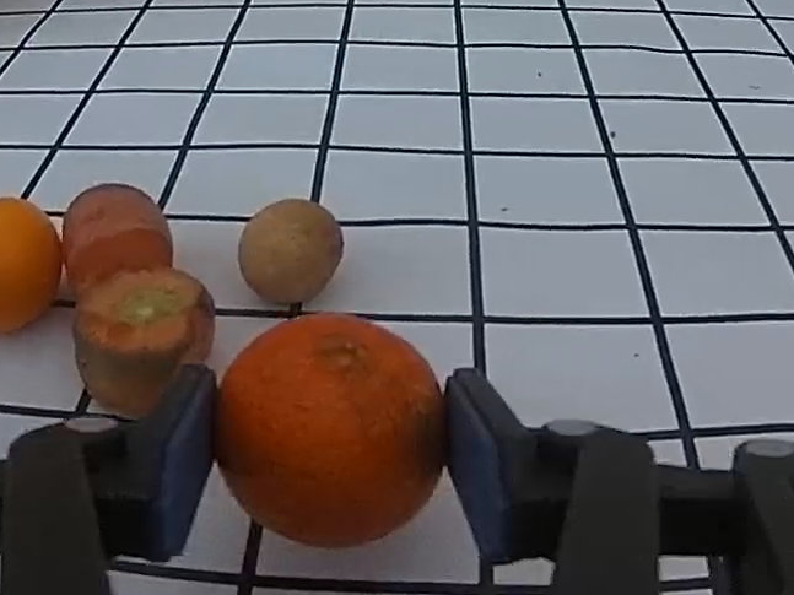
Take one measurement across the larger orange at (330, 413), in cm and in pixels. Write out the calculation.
Actual span ≈ 3.5 cm
Endpoints: (330, 313), (330, 546)
Apparent span = 546 - 313 = 233 px
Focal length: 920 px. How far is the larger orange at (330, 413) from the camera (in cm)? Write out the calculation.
Depth = focal length * actual span / apparent span = 920 * 3.5 / 233 = 13.8 cm
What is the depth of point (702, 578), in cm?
15.0
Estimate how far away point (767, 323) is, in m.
0.223
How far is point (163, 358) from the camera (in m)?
0.199
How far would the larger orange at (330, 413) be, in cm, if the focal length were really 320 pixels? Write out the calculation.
Depth = focal length * actual span / apparent span = 320 * 3.5 / 233 = 4.8 cm
